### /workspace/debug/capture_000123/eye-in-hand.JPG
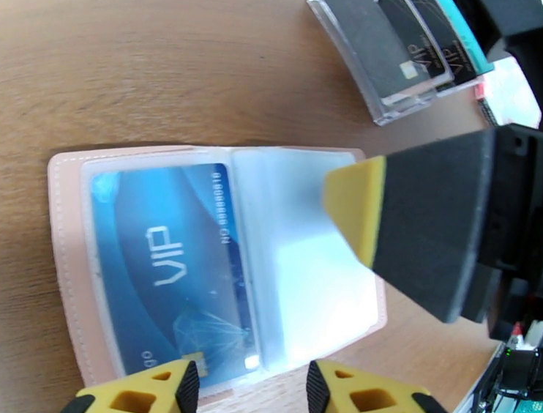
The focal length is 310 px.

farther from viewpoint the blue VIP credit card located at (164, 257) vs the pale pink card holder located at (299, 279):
The pale pink card holder.
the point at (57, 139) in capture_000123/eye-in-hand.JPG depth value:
0.09 metres.
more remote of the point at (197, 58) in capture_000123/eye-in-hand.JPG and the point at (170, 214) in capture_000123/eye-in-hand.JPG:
The point at (197, 58) in capture_000123/eye-in-hand.JPG.
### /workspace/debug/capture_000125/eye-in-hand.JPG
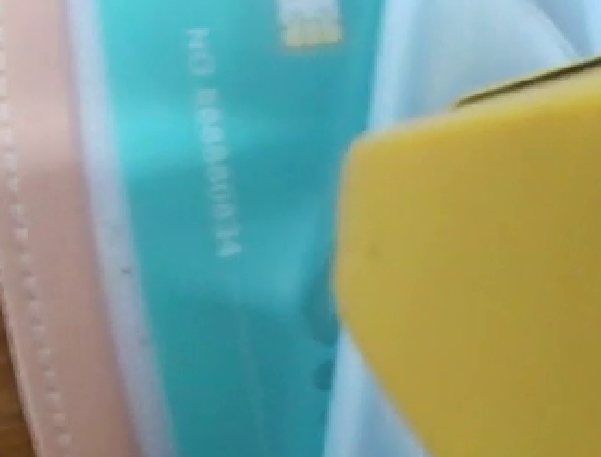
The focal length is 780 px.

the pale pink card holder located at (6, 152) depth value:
0.09 metres.
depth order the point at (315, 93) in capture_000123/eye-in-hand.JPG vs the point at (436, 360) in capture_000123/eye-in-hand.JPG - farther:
The point at (436, 360) in capture_000123/eye-in-hand.JPG.
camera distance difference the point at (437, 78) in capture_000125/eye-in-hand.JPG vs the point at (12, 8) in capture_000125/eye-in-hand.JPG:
0.02 metres.
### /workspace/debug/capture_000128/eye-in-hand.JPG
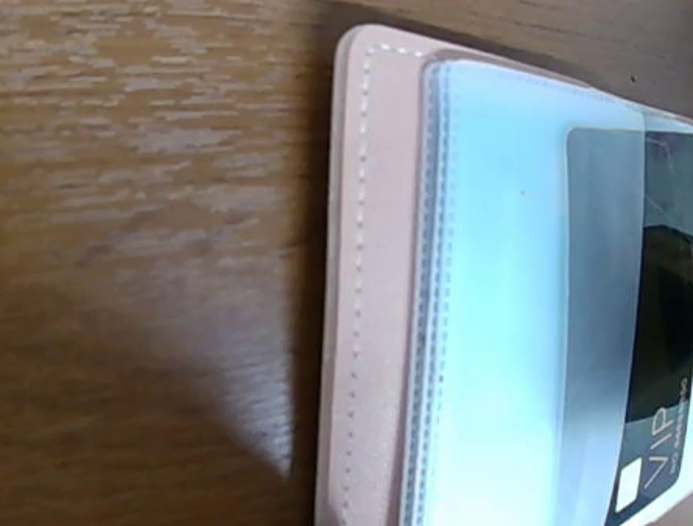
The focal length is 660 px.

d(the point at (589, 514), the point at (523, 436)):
0.03 metres.
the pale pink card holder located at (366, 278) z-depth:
0.09 metres.
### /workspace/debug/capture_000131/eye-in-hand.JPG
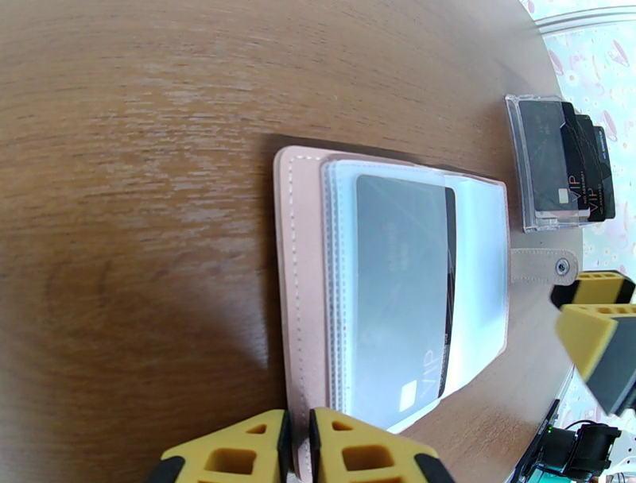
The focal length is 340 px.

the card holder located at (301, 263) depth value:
0.09 metres.
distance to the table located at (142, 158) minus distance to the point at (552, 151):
-0.11 metres.
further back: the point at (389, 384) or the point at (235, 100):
The point at (389, 384).
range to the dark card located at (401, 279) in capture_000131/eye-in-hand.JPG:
0.10 metres.
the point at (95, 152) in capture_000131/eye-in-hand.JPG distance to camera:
0.06 metres.
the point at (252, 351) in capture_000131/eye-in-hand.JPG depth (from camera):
0.08 metres.
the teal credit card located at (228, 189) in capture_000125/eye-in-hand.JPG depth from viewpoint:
0.10 metres.
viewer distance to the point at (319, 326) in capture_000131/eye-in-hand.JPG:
0.09 metres.
